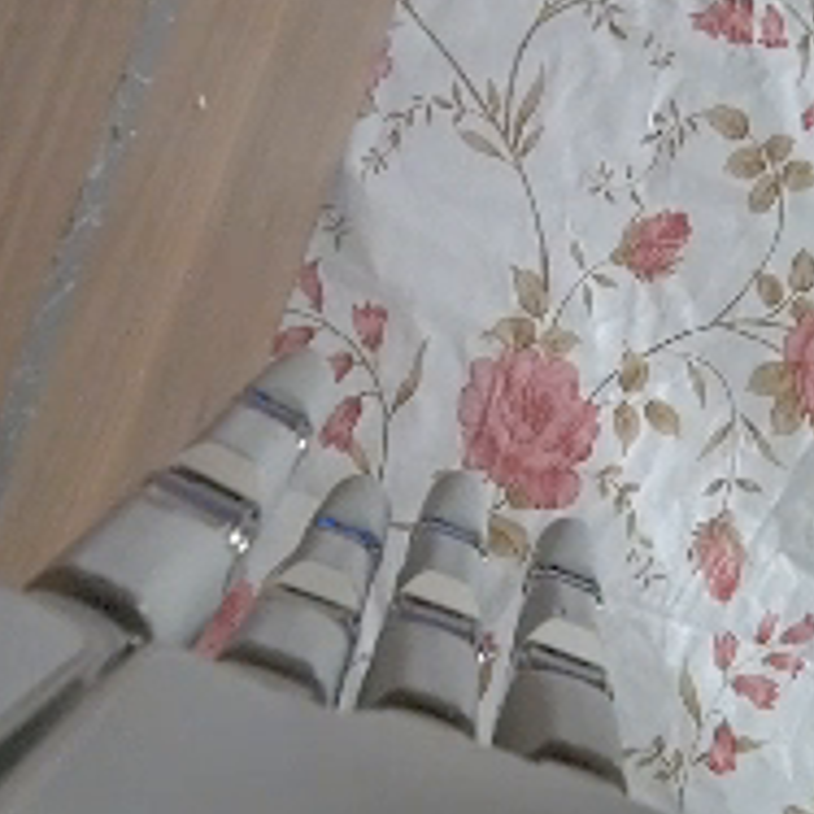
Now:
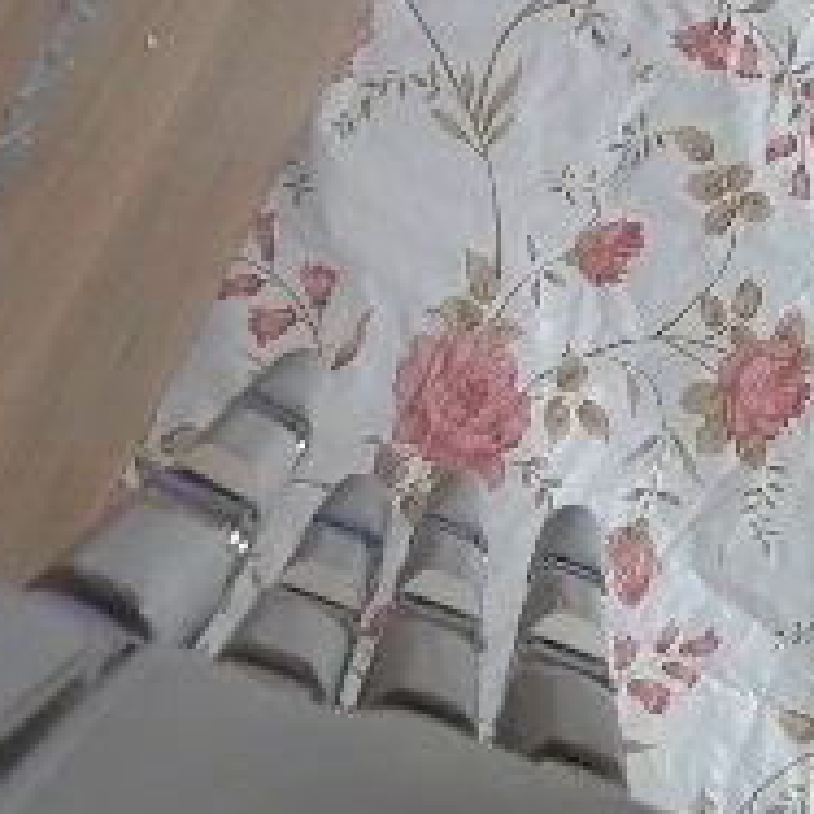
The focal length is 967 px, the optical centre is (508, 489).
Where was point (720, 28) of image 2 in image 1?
[740, 1]
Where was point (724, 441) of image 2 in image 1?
[799, 419]
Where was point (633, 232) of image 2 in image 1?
[678, 222]
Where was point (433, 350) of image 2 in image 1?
[492, 373]
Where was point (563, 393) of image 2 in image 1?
[628, 396]
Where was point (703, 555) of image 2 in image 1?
[791, 538]
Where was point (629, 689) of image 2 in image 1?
[733, 686]
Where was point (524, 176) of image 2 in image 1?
[561, 183]
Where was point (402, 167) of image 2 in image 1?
[438, 193]
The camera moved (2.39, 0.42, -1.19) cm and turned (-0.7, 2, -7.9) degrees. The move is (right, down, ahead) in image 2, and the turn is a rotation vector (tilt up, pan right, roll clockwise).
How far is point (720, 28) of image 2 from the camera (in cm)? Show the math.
Same point in image 1: (740, 1)
Lens distortion: small, but non-square pixels can throw off triangulation
Estimated depth ≈ 56.4 cm
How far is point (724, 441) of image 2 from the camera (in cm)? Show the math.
Same point in image 1: (799, 419)
Lens distortion: small
With the camera's turn undone = (799, 419) rotated by (0.7, -2, 7.9) degrees = (770, 446)
Parallax in x = 770 - 724 = 46 px
Pixels from centre = 770 - 508 = 262 px
Depth = (focal length · move right - pixels from centre · move ahead) / parallax = (967 · 2.39 - 262 · (-1.19)) / 46 = (2311.13 - (-311.78)) / 46 = 2622.91 / 46 = 57.0 cm
